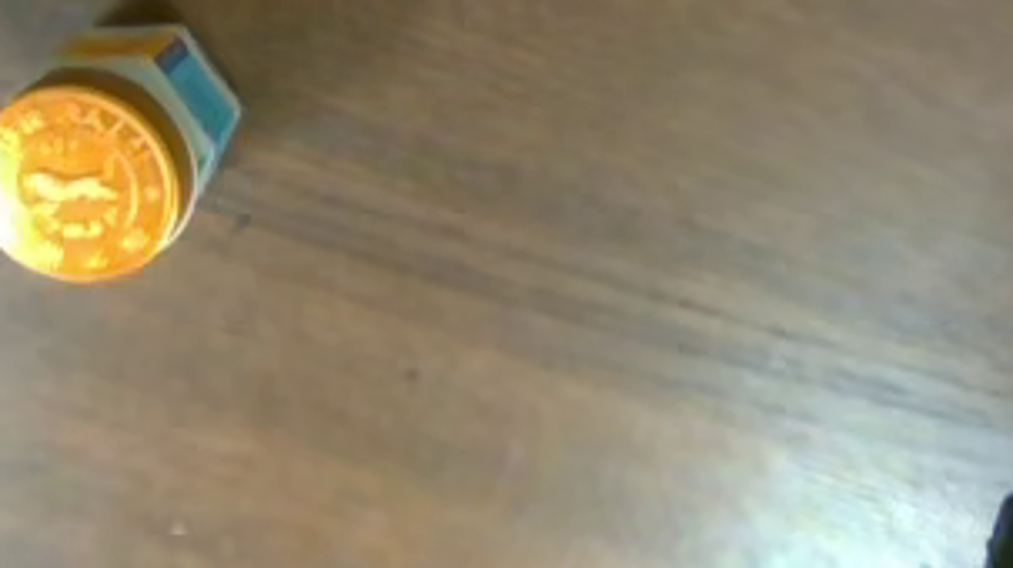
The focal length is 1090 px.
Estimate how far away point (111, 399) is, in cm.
27.4
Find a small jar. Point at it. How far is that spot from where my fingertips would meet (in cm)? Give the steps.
Where the fingertips would meet: at (457, 561), depth ≈ 9.5 cm
Small jar: at (98, 155), depth ≈ 19.6 cm
Forward = object depth − fingertip depth = 19.6 − 9.5 = 10.1 cm
Right of the fingertips ≈ -6.6 cm
Down from the fingertips ≈ -3.8 cm
Distance = √(forward² + right² + down²) = √(10.1² + (-6.6)² + (-3.8)²) = 12.6 cm
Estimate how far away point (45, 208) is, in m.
0.20
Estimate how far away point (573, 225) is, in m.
0.26
